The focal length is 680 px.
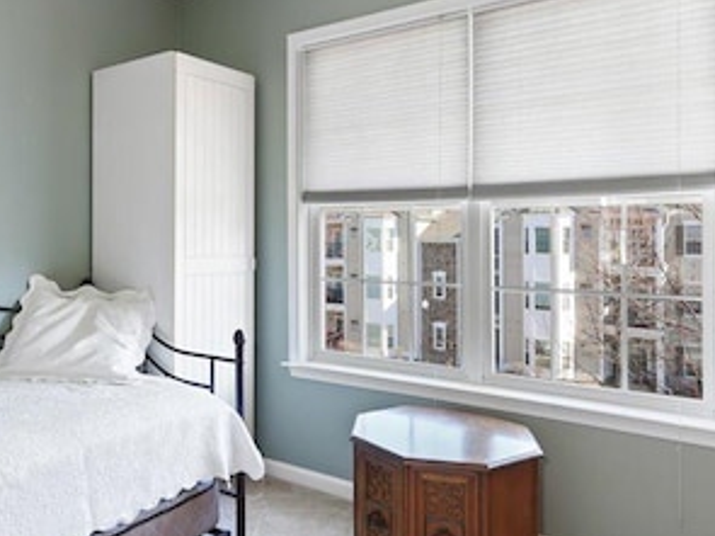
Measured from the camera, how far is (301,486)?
3410mm

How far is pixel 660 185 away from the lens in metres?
2.57

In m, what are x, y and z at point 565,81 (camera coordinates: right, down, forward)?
(0.76, -0.71, 2.73)

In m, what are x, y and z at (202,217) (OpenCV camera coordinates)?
(-0.74, -0.24, 3.13)

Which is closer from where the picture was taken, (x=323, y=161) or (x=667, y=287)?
(x=667, y=287)

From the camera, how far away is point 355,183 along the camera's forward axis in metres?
3.25

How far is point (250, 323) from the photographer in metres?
3.50

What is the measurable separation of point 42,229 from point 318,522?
5.95 feet

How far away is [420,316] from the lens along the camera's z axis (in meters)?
3.15

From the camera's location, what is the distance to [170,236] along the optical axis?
2.98m

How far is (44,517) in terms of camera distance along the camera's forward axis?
184cm

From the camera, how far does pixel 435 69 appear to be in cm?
301

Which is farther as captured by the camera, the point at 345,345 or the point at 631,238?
the point at 345,345

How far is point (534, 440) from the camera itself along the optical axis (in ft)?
8.64

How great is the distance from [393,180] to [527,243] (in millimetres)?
635

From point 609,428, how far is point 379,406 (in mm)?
945

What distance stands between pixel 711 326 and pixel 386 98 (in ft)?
5.03

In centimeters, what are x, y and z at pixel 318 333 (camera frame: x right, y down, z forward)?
(-21, 32, 341)

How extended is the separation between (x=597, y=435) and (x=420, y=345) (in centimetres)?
77

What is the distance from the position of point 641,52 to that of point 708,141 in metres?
0.39
